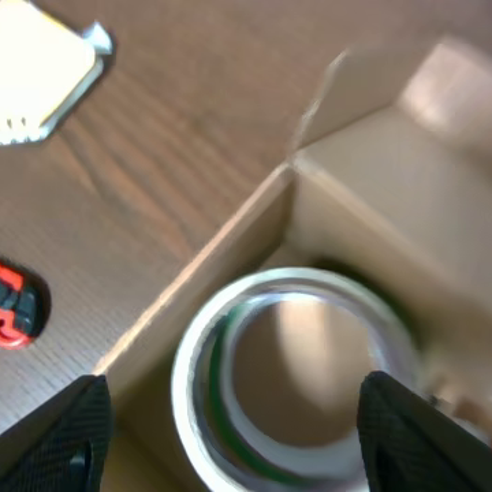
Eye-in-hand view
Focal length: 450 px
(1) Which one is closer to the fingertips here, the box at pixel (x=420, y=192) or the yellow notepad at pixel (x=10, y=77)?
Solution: box
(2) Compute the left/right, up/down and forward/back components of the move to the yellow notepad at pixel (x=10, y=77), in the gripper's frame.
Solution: 13.4 cm to the left; 5.3 cm up; 20.7 cm forward
